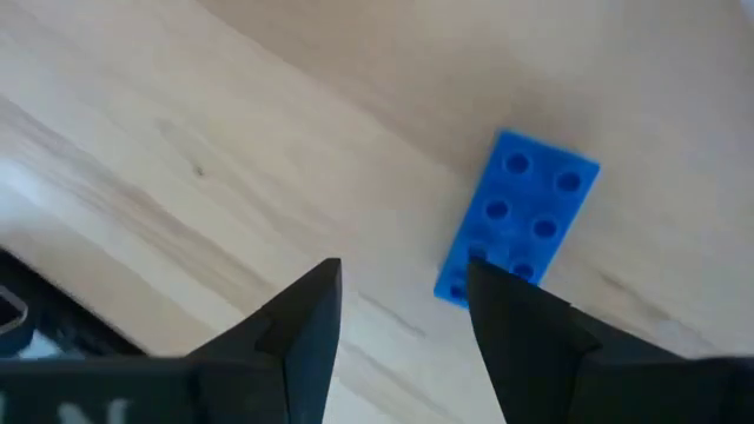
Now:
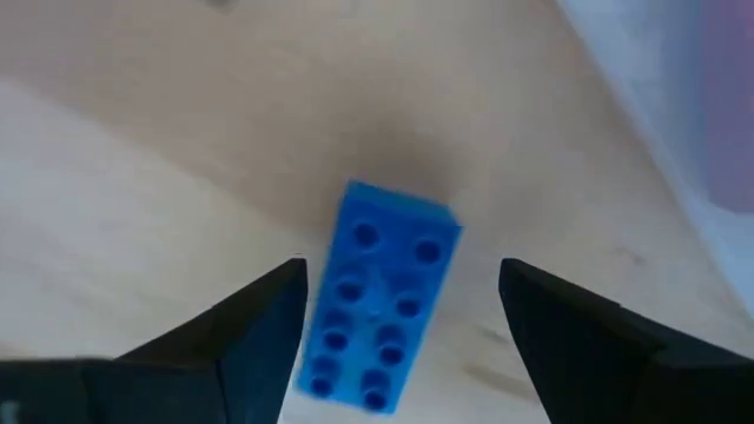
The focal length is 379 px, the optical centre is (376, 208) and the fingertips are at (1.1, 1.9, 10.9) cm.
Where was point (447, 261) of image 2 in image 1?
[585, 191]
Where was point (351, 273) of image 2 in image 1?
[499, 195]
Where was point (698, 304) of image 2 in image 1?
out of view
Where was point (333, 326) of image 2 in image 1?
[478, 239]
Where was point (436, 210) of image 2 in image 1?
[573, 156]
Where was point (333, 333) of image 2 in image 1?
[476, 246]
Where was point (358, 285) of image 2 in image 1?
[504, 204]
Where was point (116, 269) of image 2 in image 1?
[293, 190]
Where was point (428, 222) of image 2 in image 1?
[571, 157]
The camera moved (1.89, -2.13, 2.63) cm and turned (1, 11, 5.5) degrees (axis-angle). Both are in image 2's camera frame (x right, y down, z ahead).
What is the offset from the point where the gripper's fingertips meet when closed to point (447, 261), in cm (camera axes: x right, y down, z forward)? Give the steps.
Match in image 1: (585, 191)
Lens distortion: small
Without the rotation = (585, 191) rotated by (-1, -11, -5.5) degrees = (496, 184)
Disparity in y = 184 - 261 = -77 px
Pixels from centre = 184 - 208 = -24 px
Depth = (focal length · move down - pixels from centre · move ahead) / disparity = (379 · (-2.13) - (-24) · 2.63) / (-77) = (-807.27 - (-63.12)) / (-77) = -744.15 / (-77) = 9.7 cm
Right of the camera = (x - centre x) · depth / focal length = (447 - 376) · 9.7 / 379 = 1.8 cm
Down from the camera = (y - centre y) · depth / focal length = (261 - 208) · 9.7 / 379 = 1.4 cm
From the fingertips = (right, down, depth) - fingertips = (1.8, 1.4, 9.7) - (1.1, 1.9, 10.9) = (0.7, -0.5, -1.2) cm
Between the fingers? yes
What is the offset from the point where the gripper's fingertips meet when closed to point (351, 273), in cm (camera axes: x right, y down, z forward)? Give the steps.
Match in image 1: (499, 195)
Lens distortion: small
Without the rotation = (499, 195) rotated by (-1, -11, -5.5) degrees = (421, 194)
Disparity in y = 194 - 273 = -79 px
Pixels from centre = 194 - 208 = -14 px
Depth = (focal length · move down - pixels from centre · move ahead) / disparity = (379 · (-2.13) - (-14) · 2.63) / (-79) = (-807.27 - (-36.82)) / (-79) = -770.45 / (-79) = 9.8 cm
Right of the camera = (x - centre x) · depth / focal length = (351 - 376) · 9.8 / 379 = -0.6 cm
Down from the camera = (y - centre y) · depth / focal length = (273 - 208) · 9.8 / 379 = 1.7 cm
From the fingertips = (right, down, depth) - fingertips = (-0.6, 1.7, 9.8) - (1.1, 1.9, 10.9) = (-1.7, -0.2, -1.1) cm
Between the fingers? yes
